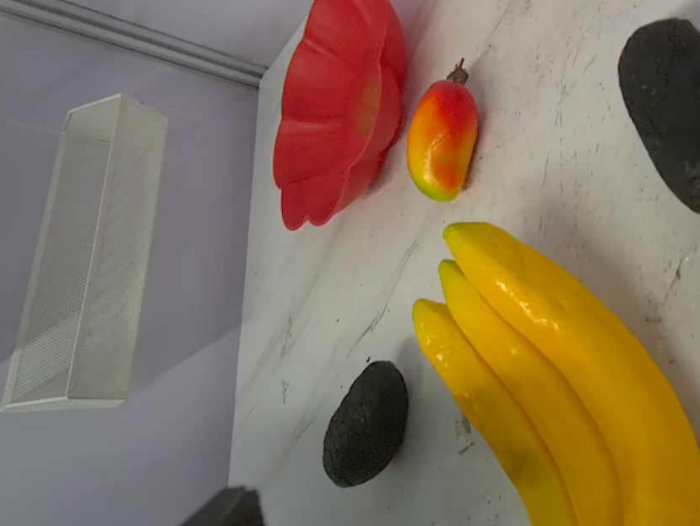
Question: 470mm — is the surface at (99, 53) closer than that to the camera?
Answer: no

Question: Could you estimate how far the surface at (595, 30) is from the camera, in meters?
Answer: 0.311m

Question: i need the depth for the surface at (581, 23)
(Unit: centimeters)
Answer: 32.3cm

